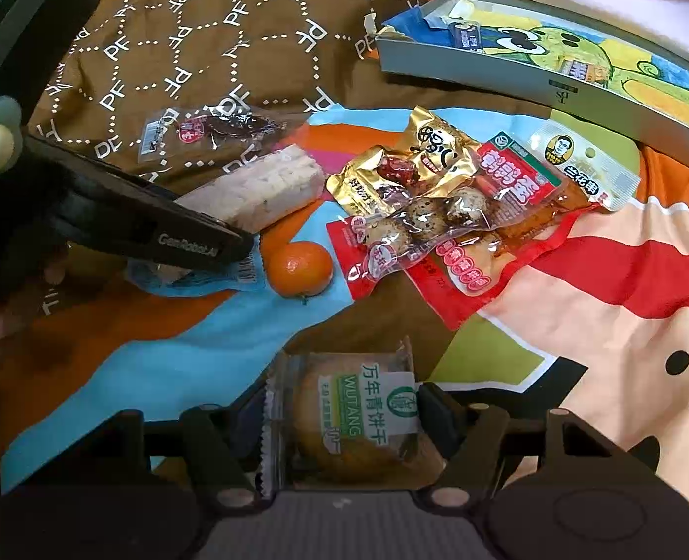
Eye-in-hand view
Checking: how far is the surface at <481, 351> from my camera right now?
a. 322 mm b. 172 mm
b
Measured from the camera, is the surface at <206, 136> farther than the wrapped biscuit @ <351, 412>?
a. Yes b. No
a
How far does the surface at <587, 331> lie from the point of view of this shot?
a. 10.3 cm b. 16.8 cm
b
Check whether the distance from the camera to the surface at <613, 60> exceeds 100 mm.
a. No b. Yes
b
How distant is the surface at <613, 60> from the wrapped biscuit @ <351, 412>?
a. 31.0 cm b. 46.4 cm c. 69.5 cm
b
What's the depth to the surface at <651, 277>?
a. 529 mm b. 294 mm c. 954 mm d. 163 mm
d
